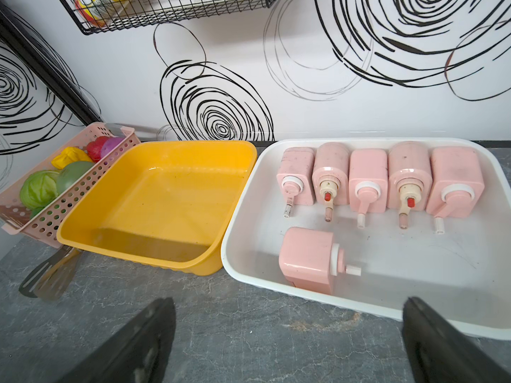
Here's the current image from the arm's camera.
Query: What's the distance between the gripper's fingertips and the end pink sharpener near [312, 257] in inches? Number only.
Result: 7.6
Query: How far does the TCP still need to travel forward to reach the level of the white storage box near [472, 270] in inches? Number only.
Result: 6.2
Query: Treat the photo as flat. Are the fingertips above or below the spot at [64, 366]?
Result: above
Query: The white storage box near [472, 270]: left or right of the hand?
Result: right
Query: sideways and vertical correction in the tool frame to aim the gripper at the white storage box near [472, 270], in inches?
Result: 9.2 right, 5.8 down
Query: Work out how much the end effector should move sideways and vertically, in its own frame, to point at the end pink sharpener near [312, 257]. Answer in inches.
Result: 1.1 right, 4.7 down
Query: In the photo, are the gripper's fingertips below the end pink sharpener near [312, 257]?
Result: yes
